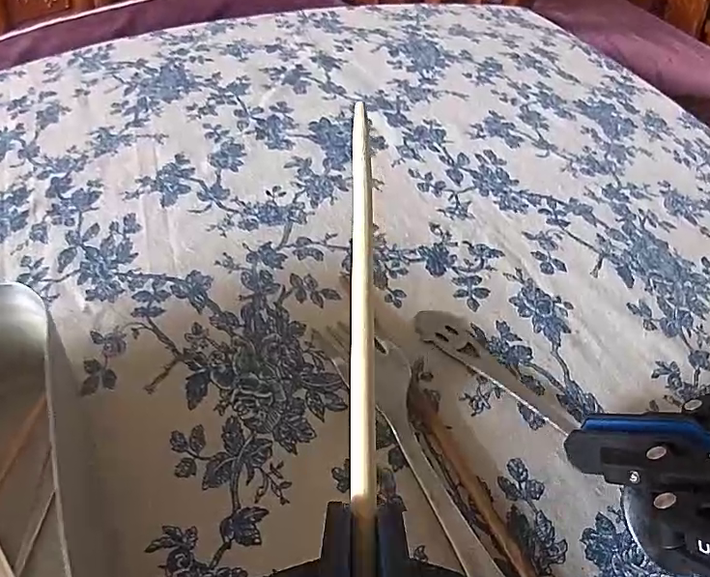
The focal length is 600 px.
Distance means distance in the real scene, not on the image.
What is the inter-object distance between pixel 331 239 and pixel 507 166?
0.460ft

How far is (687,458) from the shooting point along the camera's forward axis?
0.158 m

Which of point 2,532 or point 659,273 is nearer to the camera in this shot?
point 2,532

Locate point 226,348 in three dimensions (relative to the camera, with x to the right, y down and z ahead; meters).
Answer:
(-0.055, 0.025, 0.250)

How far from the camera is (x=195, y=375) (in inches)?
9.44

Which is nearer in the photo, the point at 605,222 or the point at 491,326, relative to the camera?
the point at 491,326

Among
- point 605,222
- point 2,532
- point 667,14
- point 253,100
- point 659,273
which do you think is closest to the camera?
point 2,532

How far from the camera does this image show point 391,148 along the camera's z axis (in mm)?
379

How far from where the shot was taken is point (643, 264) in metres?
0.314

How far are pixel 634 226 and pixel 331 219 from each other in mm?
186

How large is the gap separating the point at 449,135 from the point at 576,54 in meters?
0.279

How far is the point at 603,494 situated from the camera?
0.681 feet

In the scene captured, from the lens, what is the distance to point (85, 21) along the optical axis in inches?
35.95

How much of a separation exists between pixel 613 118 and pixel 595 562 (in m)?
0.387

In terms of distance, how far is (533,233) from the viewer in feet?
1.062

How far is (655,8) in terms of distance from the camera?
4.069 feet

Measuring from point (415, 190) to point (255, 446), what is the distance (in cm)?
18.8

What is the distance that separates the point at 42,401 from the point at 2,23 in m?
1.089

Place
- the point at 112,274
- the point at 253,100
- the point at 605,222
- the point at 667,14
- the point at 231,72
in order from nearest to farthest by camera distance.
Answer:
the point at 112,274 → the point at 605,222 → the point at 253,100 → the point at 231,72 → the point at 667,14

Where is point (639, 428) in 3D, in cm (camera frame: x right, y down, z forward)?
(10.5, 4.9, 19.6)

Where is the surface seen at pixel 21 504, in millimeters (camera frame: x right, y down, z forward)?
(-127, 77, 188)

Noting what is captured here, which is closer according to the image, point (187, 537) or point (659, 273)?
point (187, 537)

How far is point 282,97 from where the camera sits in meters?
0.428
